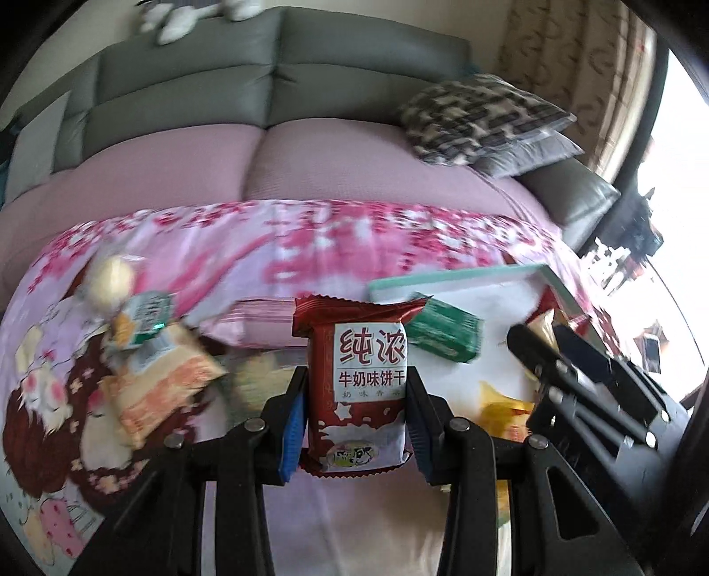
Q1. If you stretched a string from the surface at (332, 207) straight to the surface at (444, 209), how long would it be? [centimetres]
A1. 19.7 cm.

Q2. distance camera the surface at (523, 152)
[centimetres]
A2. 52.4 cm.

Q3. Please compare the surface at (190, 134) and the surface at (347, 271) and say which is nearer to the camera.
A3. The surface at (347, 271).

Q4. Work out whether the surface at (444, 209) or the surface at (332, 207) is the more distant one.
A4. The surface at (444, 209).

Q5. Depth reading at the surface at (181, 106)? [centimetres]
A5. 57.4 cm.

Q6. Can you tell how far the surface at (377, 430) is from the camera? [centimetres]
A6. 10.0 cm.

Q7. How far would I have to move to get from the surface at (523, 152) to the surface at (347, 271) in a straight line? [centimetres]
A7. 62.3 cm.

